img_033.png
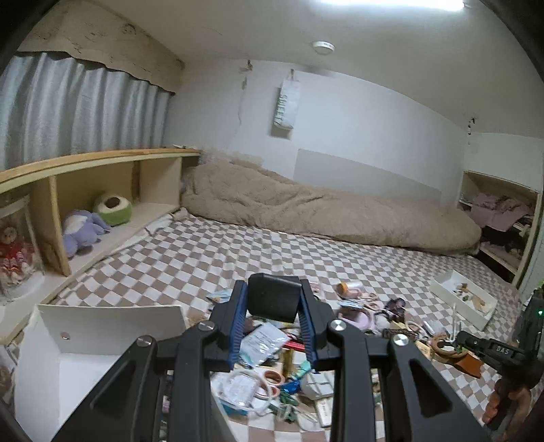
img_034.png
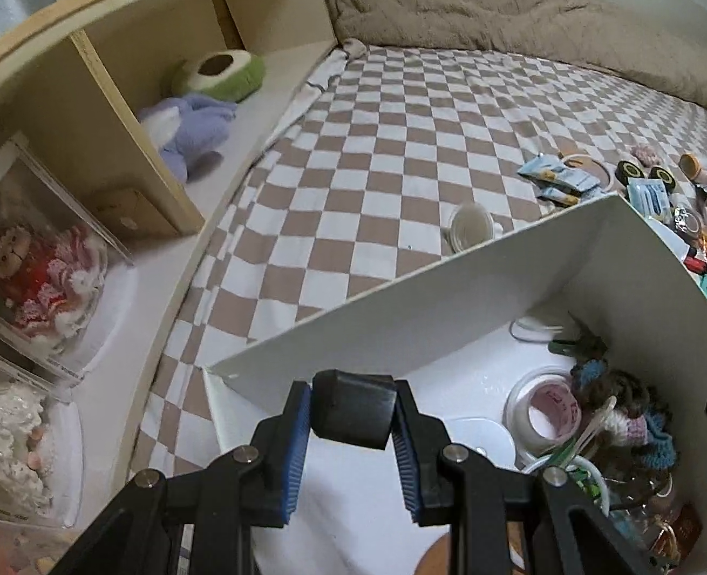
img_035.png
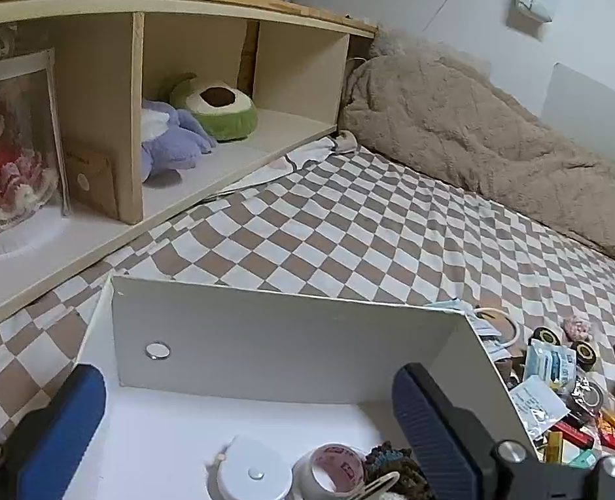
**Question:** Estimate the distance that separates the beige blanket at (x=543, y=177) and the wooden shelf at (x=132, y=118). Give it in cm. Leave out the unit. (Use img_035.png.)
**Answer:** 93.5

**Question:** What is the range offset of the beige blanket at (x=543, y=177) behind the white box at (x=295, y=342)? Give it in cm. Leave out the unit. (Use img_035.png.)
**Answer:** 59.8

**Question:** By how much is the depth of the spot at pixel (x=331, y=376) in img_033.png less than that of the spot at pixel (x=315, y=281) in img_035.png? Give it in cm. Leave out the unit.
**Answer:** 19.4

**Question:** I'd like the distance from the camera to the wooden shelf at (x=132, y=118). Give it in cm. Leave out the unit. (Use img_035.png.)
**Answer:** 37.8

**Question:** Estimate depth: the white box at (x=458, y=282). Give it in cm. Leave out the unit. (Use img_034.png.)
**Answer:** 16.2

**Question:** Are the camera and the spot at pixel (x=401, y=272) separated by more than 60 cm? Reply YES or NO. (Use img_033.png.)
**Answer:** YES

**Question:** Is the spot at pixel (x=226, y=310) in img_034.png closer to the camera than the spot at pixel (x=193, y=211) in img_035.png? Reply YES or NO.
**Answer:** YES

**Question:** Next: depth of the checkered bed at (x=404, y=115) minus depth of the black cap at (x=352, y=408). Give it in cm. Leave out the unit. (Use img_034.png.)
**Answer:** 34.2

